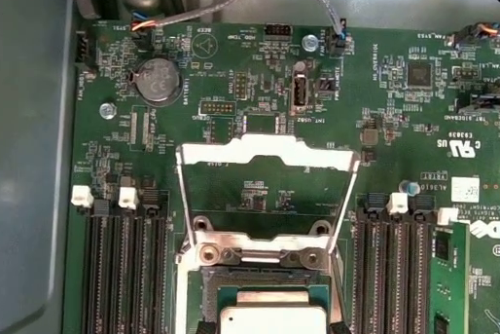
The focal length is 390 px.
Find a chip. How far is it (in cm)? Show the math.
Location: (419, 70)
Endpoints: (419, 61), (419, 86)
Span in pixels = 86 - 61 = 25 px
Physical span ≈ 1.2 cm
Depth = focal length × physical span / span in pixels = 390 × 1.2 / 25 = 18.7 cm
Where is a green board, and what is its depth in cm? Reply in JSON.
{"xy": [398, 83], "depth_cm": 18.1}
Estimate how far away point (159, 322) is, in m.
0.176
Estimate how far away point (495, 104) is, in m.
0.169
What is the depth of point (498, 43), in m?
0.181
